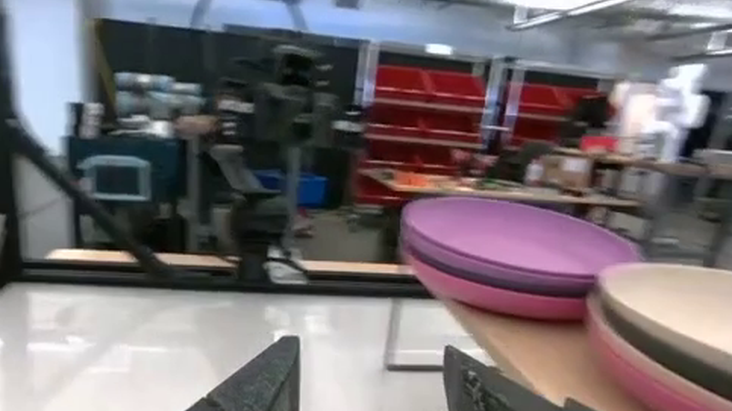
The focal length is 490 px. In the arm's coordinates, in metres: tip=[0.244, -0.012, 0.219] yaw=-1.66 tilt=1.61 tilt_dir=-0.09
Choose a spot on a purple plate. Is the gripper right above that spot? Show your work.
Purple plate: at (535, 238)
Spot straight below the gripper: below the picture
Offset right in the picture ≈ 0.195 m
Offset up in the picture ≈ 0.338 m
Picture right, in the arm's axes = (cos(yaw), sin(yaw)) = (cos(-1.66), sin(-1.66)) = (-0.089, -0.996)
Picture up, in the arm's axes = (-sin(yaw), cos(yaw)) = (0.996, -0.089)
Move = offset right * picture right + offset up * picture up = 0.195 * (-0.089, -0.996) + 0.338 * (0.996, -0.089) = (0.319, -0.224) m
Goal = tip + move = (0.244, -0.012) + (0.319, -0.224) = (0.563, -0.236) m
Length of the move = sqrt(0.319^2 + (-0.224)^2) = 0.390 m
Lined up (within 0.02 m)? 0.390 >= 0.02, so no
